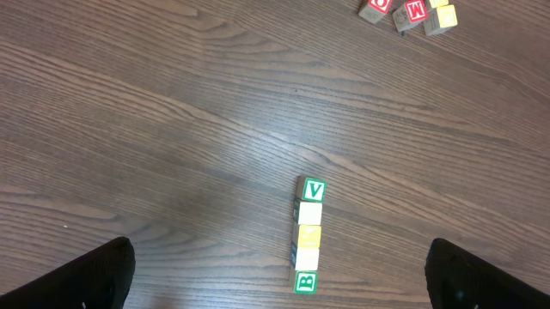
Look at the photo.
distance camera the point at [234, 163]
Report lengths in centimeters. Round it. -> Roughly 38 centimeters.
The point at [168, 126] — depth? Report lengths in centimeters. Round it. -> Estimated at 36 centimeters.
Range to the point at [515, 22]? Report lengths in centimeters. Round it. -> The point at [515, 22] sits about 46 centimeters away.
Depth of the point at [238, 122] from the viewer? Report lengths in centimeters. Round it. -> Depth: 38 centimeters.
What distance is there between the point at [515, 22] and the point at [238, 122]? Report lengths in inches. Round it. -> ~19 inches
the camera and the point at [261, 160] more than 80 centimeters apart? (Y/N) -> N.
